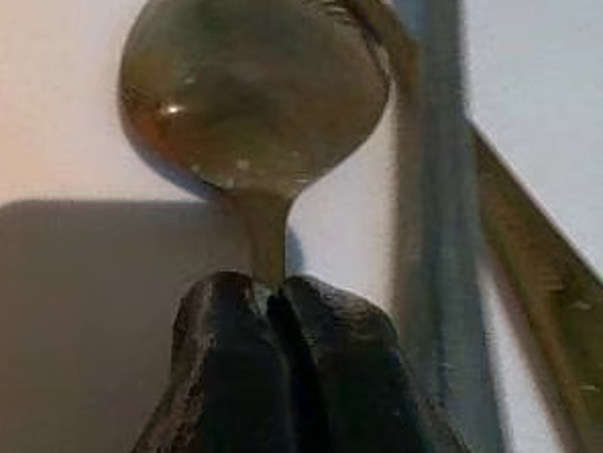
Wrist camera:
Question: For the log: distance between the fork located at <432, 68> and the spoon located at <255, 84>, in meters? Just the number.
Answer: 0.028

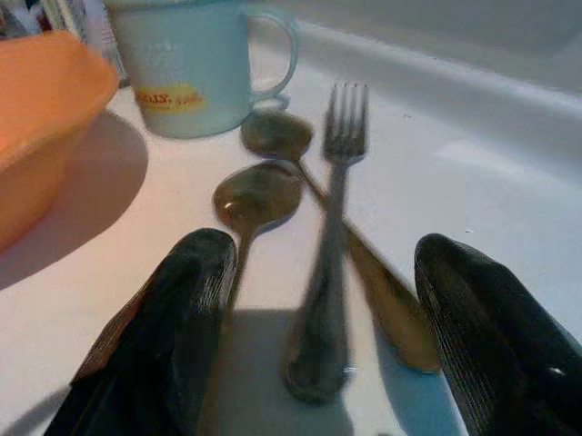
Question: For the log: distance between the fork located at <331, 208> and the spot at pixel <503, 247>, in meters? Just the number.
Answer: 0.073

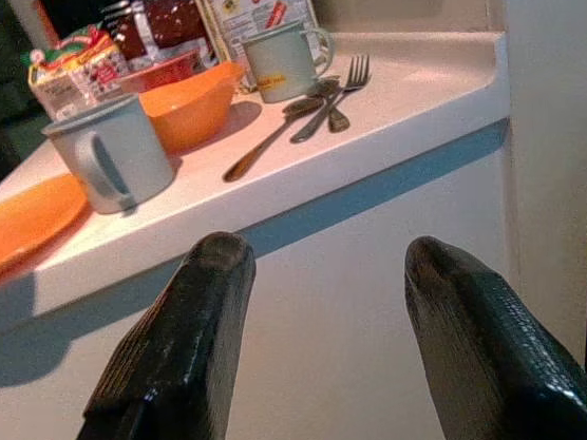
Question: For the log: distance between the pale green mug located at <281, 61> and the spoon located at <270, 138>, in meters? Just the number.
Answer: 0.152

